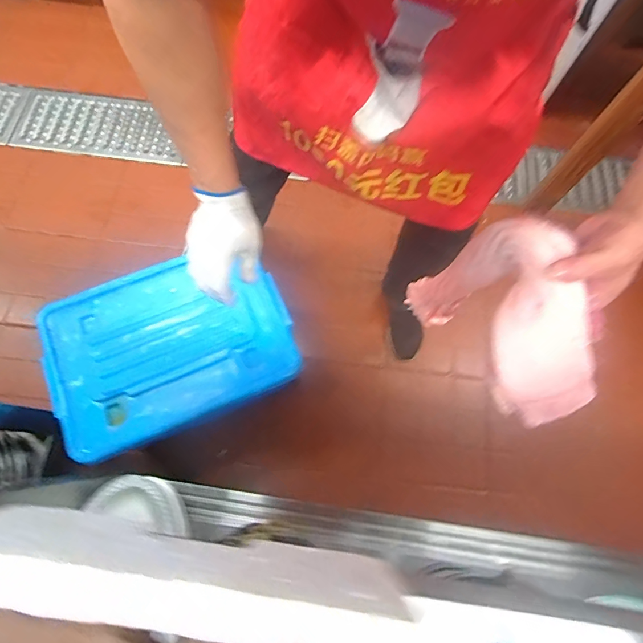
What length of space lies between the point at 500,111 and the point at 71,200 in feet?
4.192

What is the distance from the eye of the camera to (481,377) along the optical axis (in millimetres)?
1120

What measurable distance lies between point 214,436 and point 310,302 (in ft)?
1.503

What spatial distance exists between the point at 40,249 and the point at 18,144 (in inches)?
16.00

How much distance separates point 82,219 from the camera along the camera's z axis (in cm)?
127.8

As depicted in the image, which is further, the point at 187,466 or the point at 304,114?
the point at 187,466

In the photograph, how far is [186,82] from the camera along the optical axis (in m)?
0.402

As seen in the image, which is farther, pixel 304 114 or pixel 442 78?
pixel 304 114

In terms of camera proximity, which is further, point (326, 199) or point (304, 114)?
point (326, 199)

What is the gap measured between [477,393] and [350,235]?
2.011 feet

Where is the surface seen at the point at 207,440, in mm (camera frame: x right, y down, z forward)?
(-299, 312, 1074)

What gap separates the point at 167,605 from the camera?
0.659 feet

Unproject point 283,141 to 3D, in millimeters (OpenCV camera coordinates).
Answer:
(-65, -310, 707)

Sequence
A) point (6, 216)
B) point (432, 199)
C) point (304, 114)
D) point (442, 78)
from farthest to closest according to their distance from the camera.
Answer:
point (6, 216), point (432, 199), point (304, 114), point (442, 78)

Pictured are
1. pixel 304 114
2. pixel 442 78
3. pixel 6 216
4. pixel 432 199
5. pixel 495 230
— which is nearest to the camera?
pixel 495 230

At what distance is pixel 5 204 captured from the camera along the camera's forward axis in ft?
4.203

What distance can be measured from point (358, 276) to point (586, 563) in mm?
889

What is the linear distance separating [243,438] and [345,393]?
0.306 m

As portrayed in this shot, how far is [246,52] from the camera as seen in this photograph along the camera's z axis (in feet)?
1.952

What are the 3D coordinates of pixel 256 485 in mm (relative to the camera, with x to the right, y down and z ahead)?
(-161, 406, 1016)

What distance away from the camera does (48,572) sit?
20.4 cm

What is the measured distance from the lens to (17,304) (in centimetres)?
118.9

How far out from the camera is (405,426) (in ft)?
3.809
